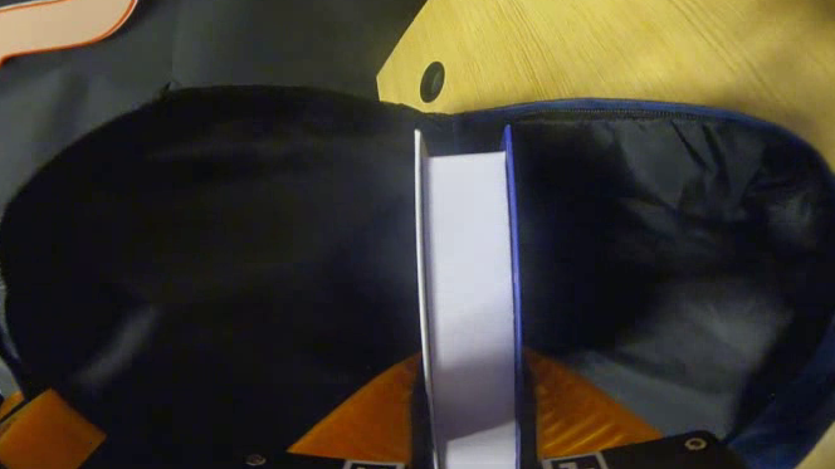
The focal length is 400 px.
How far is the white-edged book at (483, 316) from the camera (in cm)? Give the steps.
Actual size ≈ 3.6 cm
Edges: (419, 322), (521, 314)
Size in the image = √((521 - 419)² + (322 - 314)²) = 102 px
Distance from the camera = focal length × actual size / size in the image = 400 × 3.6 / 102 = 14.1 cm
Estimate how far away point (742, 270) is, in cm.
16.0
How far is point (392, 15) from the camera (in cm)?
50.6
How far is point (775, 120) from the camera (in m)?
0.17
